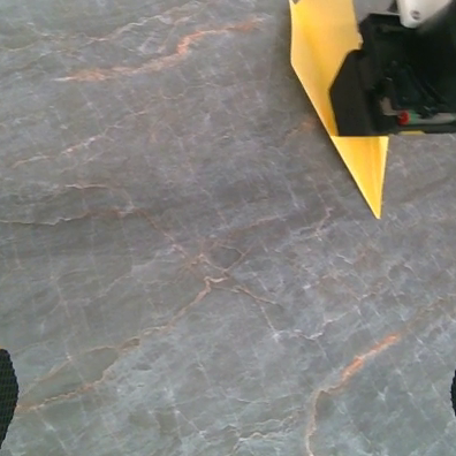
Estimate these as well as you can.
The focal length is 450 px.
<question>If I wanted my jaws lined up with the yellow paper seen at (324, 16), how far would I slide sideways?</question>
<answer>0.073 metres right</answer>
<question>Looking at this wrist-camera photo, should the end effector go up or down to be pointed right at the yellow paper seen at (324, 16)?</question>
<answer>up</answer>
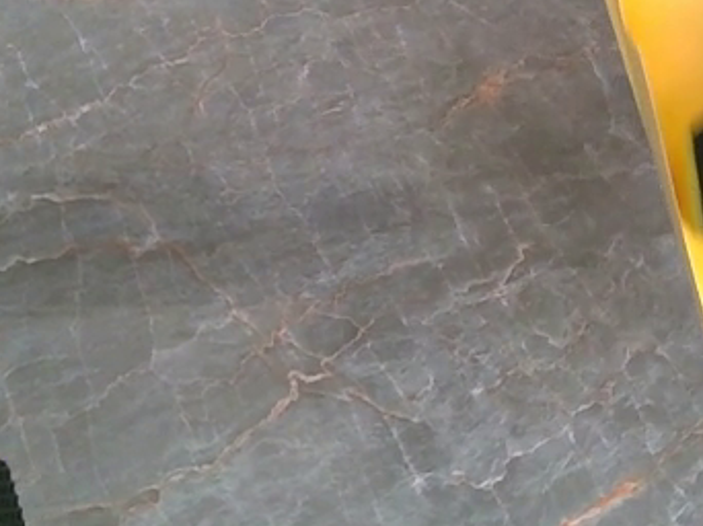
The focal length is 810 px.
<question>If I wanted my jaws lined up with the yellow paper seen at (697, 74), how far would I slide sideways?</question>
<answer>0.096 metres right</answer>
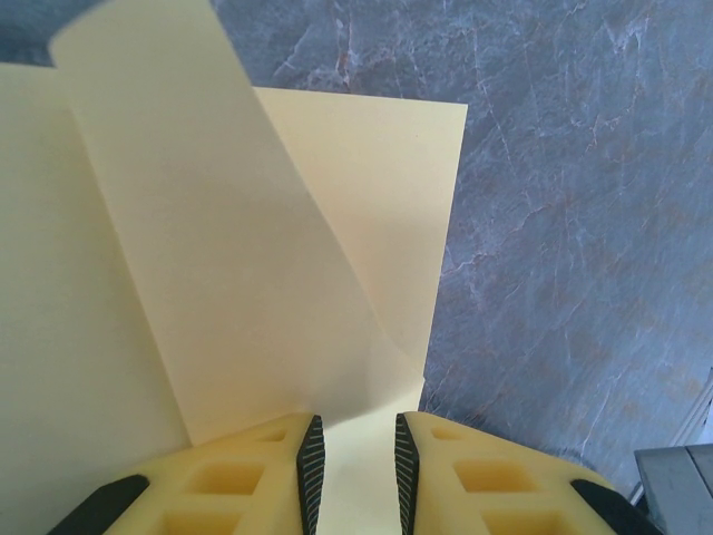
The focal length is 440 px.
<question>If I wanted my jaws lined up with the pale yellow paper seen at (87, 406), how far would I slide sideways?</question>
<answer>0.039 metres left</answer>
